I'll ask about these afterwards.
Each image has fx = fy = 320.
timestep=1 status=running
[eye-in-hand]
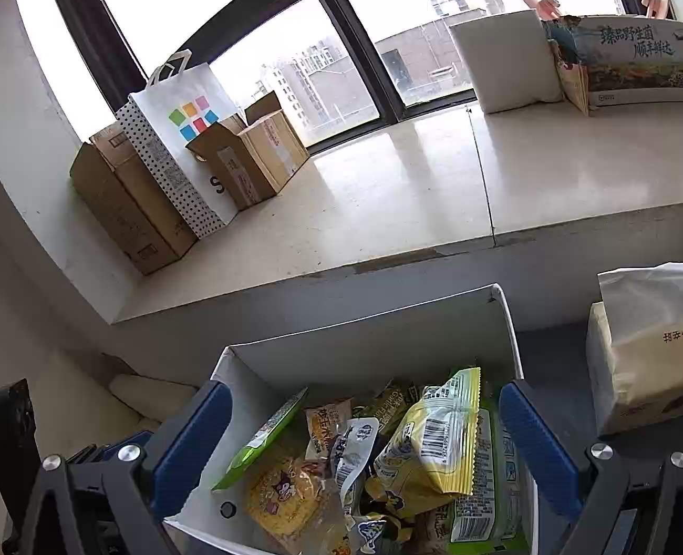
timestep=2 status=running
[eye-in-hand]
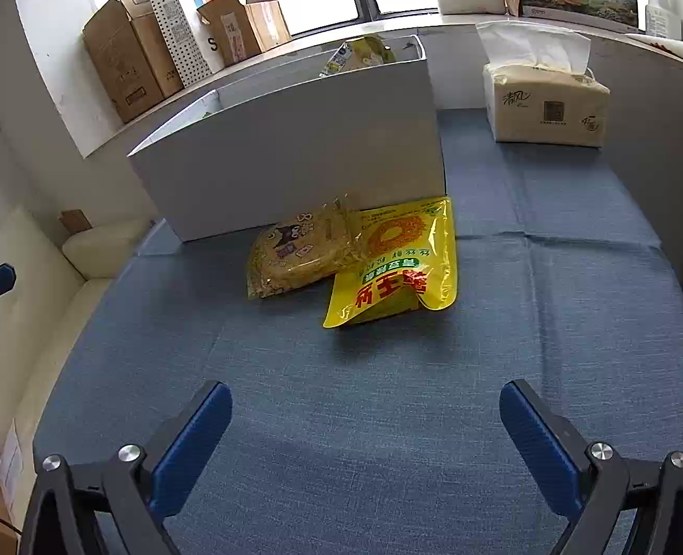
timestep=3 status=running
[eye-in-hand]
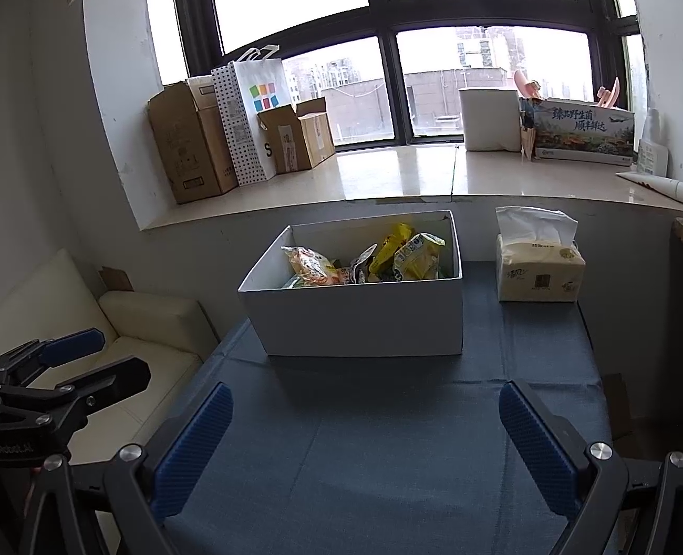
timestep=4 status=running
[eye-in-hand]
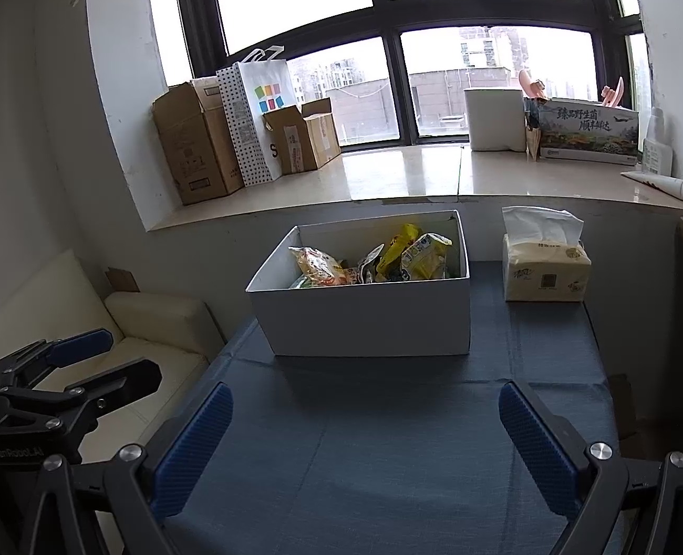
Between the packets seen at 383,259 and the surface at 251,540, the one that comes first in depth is the surface at 251,540.
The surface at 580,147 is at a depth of 608 millimeters.
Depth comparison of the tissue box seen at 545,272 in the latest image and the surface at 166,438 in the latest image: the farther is the tissue box seen at 545,272 in the latest image.
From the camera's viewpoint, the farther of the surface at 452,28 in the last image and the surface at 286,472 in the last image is the surface at 452,28 in the last image.
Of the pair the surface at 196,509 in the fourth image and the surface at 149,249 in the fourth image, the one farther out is the surface at 149,249 in the fourth image.
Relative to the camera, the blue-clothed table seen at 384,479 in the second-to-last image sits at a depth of 277 millimeters.
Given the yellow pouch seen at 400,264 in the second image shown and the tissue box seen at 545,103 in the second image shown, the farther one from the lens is the tissue box.
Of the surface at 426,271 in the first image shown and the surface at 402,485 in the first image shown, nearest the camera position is the surface at 402,485 in the first image shown.
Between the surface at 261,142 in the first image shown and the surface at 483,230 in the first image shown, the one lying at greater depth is the surface at 261,142 in the first image shown.
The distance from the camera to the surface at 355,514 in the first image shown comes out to 174 millimeters.
